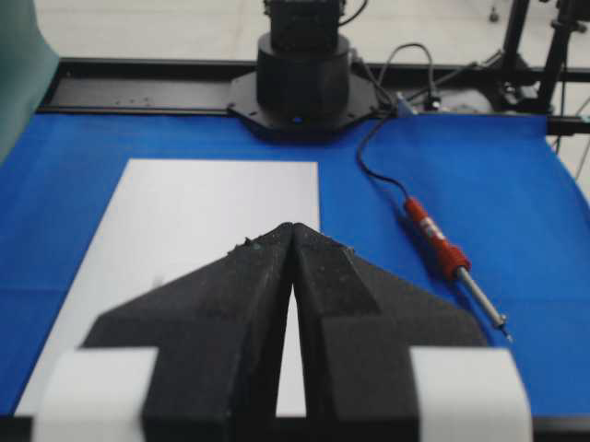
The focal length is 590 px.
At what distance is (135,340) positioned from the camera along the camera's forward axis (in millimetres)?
72

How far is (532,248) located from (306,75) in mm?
318

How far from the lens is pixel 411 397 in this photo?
0.065 metres

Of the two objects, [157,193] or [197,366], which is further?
[157,193]

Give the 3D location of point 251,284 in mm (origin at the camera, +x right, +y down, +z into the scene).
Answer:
(-5, 11, 95)

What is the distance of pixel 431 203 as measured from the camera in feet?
1.972

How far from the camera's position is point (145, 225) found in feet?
1.853

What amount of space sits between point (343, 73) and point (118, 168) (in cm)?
29.0

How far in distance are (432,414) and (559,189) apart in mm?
630

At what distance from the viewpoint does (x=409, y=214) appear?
56.6 centimetres

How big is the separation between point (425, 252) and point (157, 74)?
0.530m

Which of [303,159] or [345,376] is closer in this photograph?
[345,376]

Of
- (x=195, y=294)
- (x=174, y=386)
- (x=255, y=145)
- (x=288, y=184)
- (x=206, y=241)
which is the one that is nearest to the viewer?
(x=174, y=386)

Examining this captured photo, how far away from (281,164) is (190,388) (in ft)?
1.997

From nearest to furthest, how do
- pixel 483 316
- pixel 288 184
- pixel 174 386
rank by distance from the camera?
pixel 174 386 → pixel 483 316 → pixel 288 184

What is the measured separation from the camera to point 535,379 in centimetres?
42.4

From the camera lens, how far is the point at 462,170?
2.155 ft

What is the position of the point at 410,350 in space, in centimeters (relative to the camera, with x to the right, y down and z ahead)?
(1.5, 1.6, 7.0)

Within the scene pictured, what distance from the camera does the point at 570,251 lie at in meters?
0.538

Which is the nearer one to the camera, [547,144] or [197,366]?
[197,366]

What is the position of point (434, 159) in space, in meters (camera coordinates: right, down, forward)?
(0.173, -0.066, 0.677)

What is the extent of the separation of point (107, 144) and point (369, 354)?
684mm

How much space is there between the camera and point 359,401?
6.5cm
